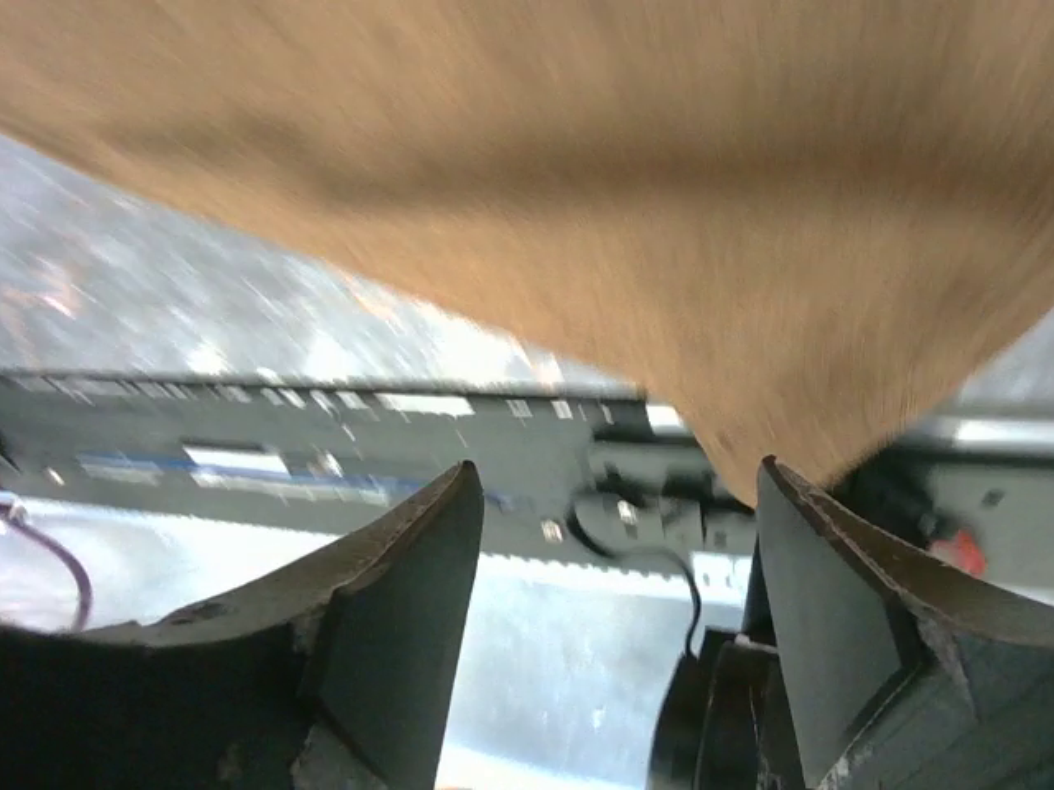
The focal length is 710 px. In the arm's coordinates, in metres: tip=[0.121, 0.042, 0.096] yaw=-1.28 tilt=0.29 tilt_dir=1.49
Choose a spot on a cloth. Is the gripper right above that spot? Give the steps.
Cloth: pixel (766, 198)
Going straight down, the gripper lands at: (704, 238)
Offset right in the image ~ 0.016 m
Offset up in the image ~ 0.016 m
Image right, in the arm's axes = (cos(yaw), sin(yaw)) = (cos(-1.28), sin(-1.28)) = (0.287, -0.958)
Image up, in the arm's axes = (-sin(yaw), cos(yaw)) = (0.958, 0.287)
Move = offset right * image right + offset up * image up = 0.016 * (0.287, -0.958) + 0.016 * (0.958, 0.287) = (0.020, -0.011) m
Goal = tip + move = (0.121, 0.042) + (0.020, -0.011) = (0.141, 0.031) m
Length of the move = sqrt(0.020**2 + (-0.011)**2) = 0.023 m
Lined up (within 0.02 m)? 0.023 >= 0.02, so no
